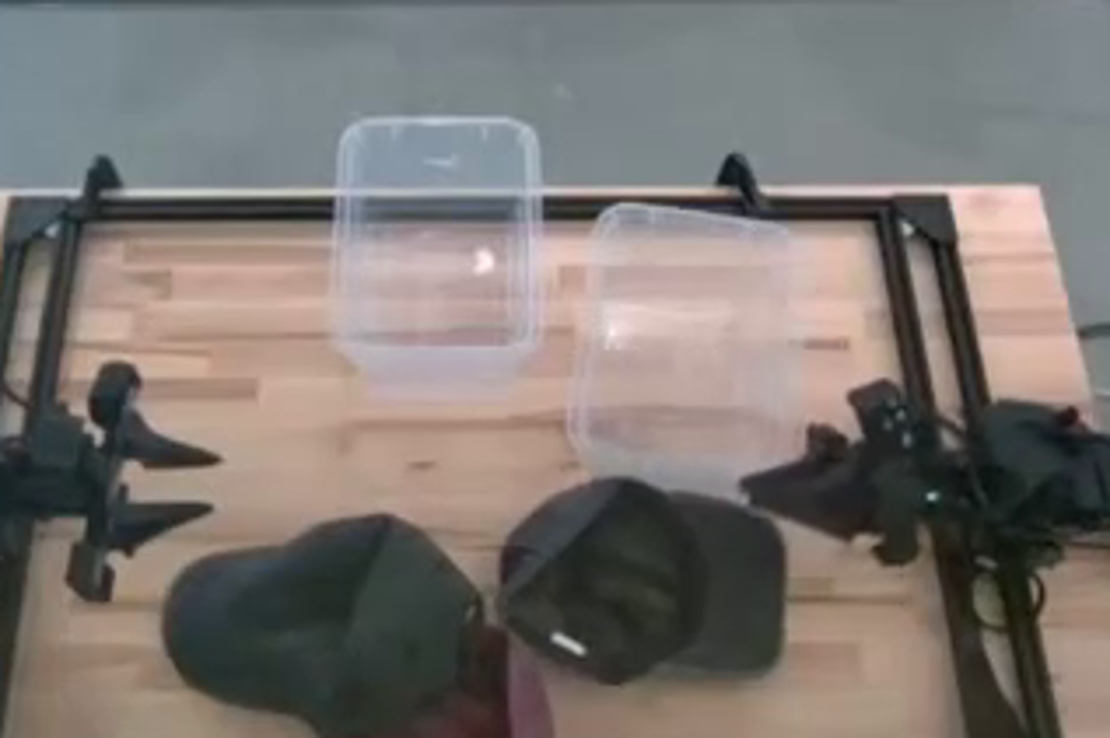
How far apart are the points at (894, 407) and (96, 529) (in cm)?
60.7
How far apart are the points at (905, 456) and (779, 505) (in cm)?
10.2
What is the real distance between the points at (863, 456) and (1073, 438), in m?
0.152
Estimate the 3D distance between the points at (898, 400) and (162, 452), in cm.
56.7
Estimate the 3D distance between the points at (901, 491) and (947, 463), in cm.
9.9
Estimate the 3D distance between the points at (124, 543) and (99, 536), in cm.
2.6
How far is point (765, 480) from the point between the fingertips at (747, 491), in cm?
2.5
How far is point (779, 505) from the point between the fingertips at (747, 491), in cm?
3.1
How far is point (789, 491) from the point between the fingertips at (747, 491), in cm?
3.8
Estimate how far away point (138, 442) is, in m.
0.874
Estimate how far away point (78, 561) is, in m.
0.820
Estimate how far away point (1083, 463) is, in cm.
85.3
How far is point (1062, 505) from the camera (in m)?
0.821
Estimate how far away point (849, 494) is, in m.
0.833
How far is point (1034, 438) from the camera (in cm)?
78.7
